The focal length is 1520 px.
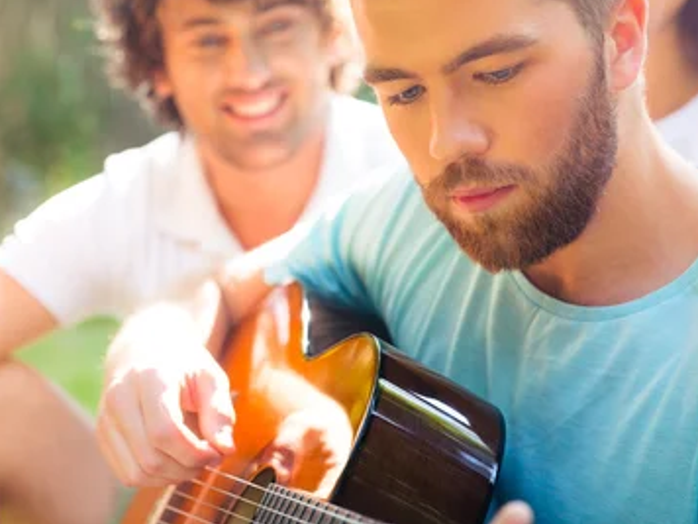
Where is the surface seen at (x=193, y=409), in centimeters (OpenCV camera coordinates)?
(-18, 17, 174)

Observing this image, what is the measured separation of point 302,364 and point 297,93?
29.2 inches

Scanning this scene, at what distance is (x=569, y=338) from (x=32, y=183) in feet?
11.1

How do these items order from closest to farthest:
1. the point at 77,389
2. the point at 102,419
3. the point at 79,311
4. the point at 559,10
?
the point at 559,10
the point at 102,419
the point at 79,311
the point at 77,389

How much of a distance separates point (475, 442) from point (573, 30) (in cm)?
42

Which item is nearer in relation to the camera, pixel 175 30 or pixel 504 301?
pixel 504 301

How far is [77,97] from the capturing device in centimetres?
467

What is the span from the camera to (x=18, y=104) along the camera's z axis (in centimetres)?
471

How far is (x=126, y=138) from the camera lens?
4.65 m

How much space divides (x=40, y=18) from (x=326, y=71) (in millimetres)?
2399

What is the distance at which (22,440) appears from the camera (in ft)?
6.96

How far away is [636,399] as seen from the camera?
1.49 meters

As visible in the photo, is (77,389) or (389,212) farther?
(77,389)

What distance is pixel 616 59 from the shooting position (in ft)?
5.07

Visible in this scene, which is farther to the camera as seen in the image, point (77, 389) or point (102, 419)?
point (77, 389)

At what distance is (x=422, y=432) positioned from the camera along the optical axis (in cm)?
150

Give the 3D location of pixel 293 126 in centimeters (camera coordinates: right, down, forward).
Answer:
(-9, -21, 232)

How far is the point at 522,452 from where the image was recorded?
159cm

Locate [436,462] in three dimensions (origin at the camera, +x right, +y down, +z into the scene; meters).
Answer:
(0.09, 0.19, 1.49)

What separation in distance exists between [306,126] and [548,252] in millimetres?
864

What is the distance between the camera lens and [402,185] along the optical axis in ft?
6.14

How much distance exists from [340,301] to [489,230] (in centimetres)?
39

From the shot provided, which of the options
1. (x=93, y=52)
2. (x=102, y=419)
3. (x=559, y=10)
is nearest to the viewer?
(x=559, y=10)
